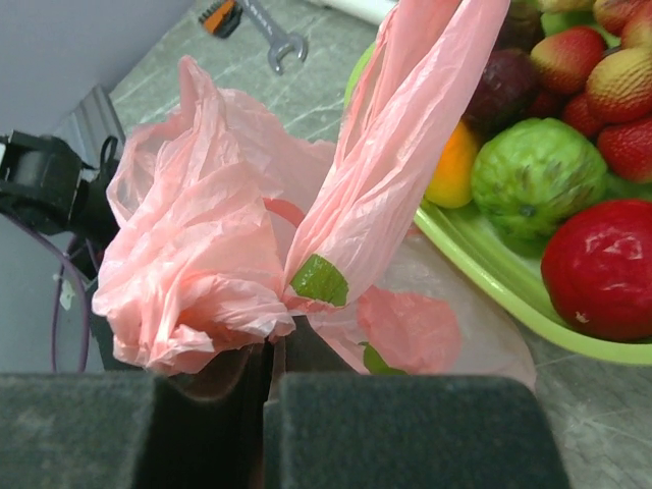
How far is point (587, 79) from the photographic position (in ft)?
0.848

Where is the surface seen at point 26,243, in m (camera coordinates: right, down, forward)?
(-0.442, -0.001, 0.619)

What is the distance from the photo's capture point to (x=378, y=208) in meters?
0.118

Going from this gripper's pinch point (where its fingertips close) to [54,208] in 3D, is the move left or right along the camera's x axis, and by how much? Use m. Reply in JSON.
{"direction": "left", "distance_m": 0.254}

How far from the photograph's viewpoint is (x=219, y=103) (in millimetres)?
155

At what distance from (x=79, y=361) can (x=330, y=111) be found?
385 mm

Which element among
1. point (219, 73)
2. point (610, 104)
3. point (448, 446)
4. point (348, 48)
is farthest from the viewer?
point (219, 73)

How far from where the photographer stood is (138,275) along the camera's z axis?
4.22 inches

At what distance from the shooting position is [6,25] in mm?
563

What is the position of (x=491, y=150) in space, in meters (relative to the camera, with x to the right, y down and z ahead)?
(0.100, -0.057, 0.275)

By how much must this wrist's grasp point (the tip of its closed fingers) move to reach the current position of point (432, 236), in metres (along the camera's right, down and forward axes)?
(0.078, -0.022, 0.113)

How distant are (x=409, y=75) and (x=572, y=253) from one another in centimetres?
16.8

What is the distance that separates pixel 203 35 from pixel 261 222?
1.873ft

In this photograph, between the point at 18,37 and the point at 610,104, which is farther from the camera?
the point at 18,37

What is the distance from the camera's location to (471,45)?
0.115 m

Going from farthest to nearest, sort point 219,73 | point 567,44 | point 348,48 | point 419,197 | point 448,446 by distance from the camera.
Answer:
point 219,73 > point 348,48 > point 567,44 > point 419,197 > point 448,446

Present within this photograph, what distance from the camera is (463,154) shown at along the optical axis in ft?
0.993

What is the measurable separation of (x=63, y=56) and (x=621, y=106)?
69.7 cm

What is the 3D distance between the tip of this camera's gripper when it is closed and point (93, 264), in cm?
44.8

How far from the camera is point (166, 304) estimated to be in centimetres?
9.6

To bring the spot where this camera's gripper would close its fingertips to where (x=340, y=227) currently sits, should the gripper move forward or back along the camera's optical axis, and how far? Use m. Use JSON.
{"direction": "back", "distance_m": 0.031}

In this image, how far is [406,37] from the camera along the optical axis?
11.9 cm

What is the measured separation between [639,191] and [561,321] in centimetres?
9.8

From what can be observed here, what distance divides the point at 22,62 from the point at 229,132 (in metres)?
0.651

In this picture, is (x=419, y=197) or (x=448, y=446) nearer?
(x=448, y=446)

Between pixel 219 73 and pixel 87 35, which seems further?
pixel 87 35

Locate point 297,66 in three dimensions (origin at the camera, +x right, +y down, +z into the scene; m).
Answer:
(-0.031, -0.195, 0.483)
